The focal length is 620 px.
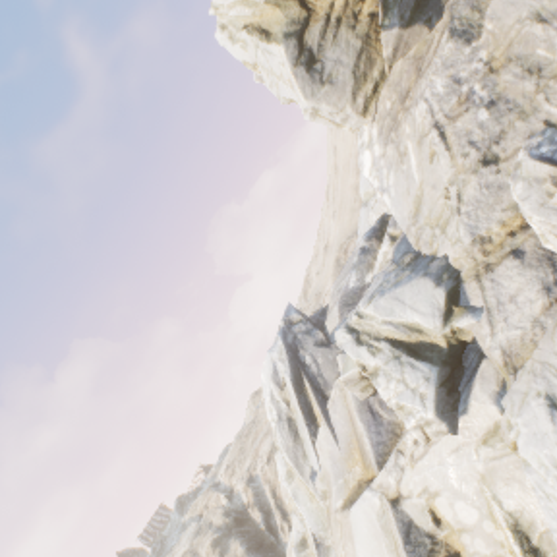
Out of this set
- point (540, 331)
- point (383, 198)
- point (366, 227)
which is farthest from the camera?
point (366, 227)

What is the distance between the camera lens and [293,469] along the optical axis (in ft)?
86.3

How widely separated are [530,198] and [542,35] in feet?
14.7

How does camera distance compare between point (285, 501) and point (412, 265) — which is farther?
point (285, 501)

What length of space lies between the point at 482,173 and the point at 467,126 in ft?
5.01

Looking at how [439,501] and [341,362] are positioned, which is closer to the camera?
[439,501]

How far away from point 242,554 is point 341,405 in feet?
50.5

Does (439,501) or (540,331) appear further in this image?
(439,501)

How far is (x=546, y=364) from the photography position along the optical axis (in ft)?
46.8

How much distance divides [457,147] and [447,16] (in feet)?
14.0

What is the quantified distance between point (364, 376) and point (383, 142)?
832 centimetres

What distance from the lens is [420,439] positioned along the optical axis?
59.1ft

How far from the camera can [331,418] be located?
76.2 feet

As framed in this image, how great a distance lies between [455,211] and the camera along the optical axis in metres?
17.4

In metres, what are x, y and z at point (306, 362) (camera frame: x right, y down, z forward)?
(1.09, 3.55, 25.15)

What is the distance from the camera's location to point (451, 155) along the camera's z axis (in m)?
17.9

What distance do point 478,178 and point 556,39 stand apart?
354 cm

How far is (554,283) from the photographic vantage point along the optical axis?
47.6 ft

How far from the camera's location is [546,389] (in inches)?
543

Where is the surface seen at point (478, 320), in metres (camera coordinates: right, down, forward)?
(5.11, 1.16, 16.21)

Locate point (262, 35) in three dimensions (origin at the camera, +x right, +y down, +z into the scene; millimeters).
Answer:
(-700, -8952, 24142)

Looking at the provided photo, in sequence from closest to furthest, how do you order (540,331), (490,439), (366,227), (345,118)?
(540,331) → (490,439) → (345,118) → (366,227)

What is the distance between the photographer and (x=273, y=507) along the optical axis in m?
33.0
